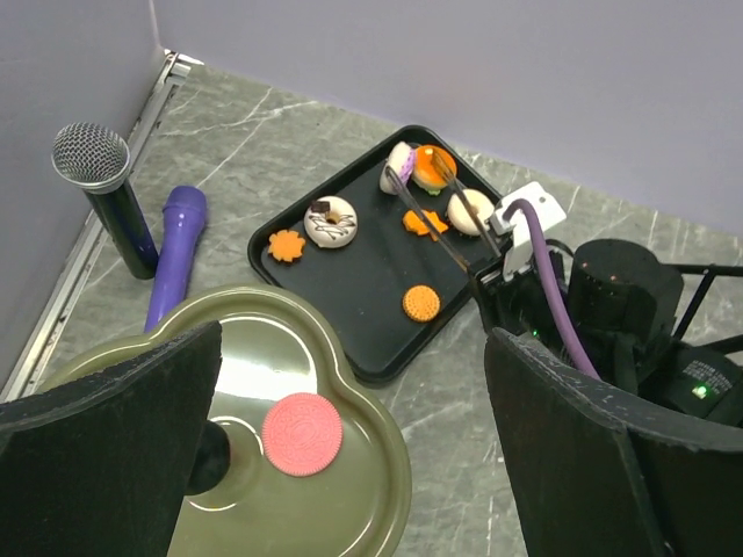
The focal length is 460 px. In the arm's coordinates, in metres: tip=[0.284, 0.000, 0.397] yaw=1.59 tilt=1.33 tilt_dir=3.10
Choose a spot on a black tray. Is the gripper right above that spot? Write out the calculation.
Black tray: pixel (356, 283)
Going straight down, the gripper lands at: (304, 401)
Error right in the picture ≈ 0.085 m
Error up in the picture ≈ 0.197 m
Picture right, in the arm's axes = (cos(yaw), sin(yaw)) = (cos(1.59), sin(1.59)) = (-0.019, 1.000)
Picture up, in the arm's axes = (-sin(yaw), cos(yaw)) = (-1.000, -0.019)
Move = error right × picture right + error up × picture up = 0.085 × (-0.019, 1.000) + 0.197 × (-1.000, -0.019) = (-0.199, 0.081) m
New position = tip + move = (0.284, 0.000) + (-0.199, 0.081) = (0.085, 0.081) m
Distance to move = √((-0.199)² + 0.081²) = 0.215 m
Lined up (within 0.02 m)? 0.215 ≥ 0.02, so no
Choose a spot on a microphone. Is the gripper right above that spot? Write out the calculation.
Microphone: pixel (91, 157)
Going straight down, the gripper lands at: (304, 401)
Error right in the picture ≈ -0.165 m
Error up in the picture ≈ 0.172 m
Picture right, in the arm's axes = (cos(yaw), sin(yaw)) = (cos(1.59), sin(1.59)) = (-0.019, 1.000)
Picture up, in the arm's axes = (-sin(yaw), cos(yaw)) = (-1.000, -0.019)
Move = error right × picture right + error up × picture up = -0.165 × (-0.019, 1.000) + 0.172 × (-1.000, -0.019) = (-0.169, -0.168) m
New position = tip + move = (0.284, 0.000) + (-0.169, -0.168) = (0.115, -0.168) m
Distance to move = √((-0.169)² + (-0.168)²) = 0.238 m
Lined up (within 0.02 m)? 0.238 ≥ 0.02, so no
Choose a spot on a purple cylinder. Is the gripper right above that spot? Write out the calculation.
Purple cylinder: pixel (184, 211)
Going straight down, the gripper lands at: (304, 401)
Error right in the picture ≈ -0.129 m
Error up in the picture ≈ 0.242 m
Picture right, in the arm's axes = (cos(yaw), sin(yaw)) = (cos(1.59), sin(1.59)) = (-0.019, 1.000)
Picture up, in the arm's axes = (-sin(yaw), cos(yaw)) = (-1.000, -0.019)
Move = error right × picture right + error up × picture up = -0.129 × (-0.019, 1.000) + 0.242 × (-1.000, -0.019) = (-0.240, -0.134) m
New position = tip + move = (0.284, 0.000) + (-0.240, -0.134) = (0.044, -0.134) m
Distance to move = √((-0.240)² + (-0.134)²) = 0.275 m
Lined up (within 0.02 m)? 0.275 ≥ 0.02, so no
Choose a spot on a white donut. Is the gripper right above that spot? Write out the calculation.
White donut: pixel (331, 229)
Going straight down, the gripper lands at: (304, 401)
Error right in the picture ≈ 0.043 m
Error up in the picture ≈ 0.253 m
Picture right, in the arm's axes = (cos(yaw), sin(yaw)) = (cos(1.59), sin(1.59)) = (-0.019, 1.000)
Picture up, in the arm's axes = (-sin(yaw), cos(yaw)) = (-1.000, -0.019)
Move = error right × picture right + error up × picture up = 0.043 × (-0.019, 1.000) + 0.253 × (-1.000, -0.019) = (-0.254, 0.038) m
New position = tip + move = (0.284, 0.000) + (-0.254, 0.038) = (0.030, 0.038) m
Distance to move = √((-0.254)² + 0.038²) = 0.257 m
Lined up (within 0.02 m)? 0.257 ≥ 0.02, so no
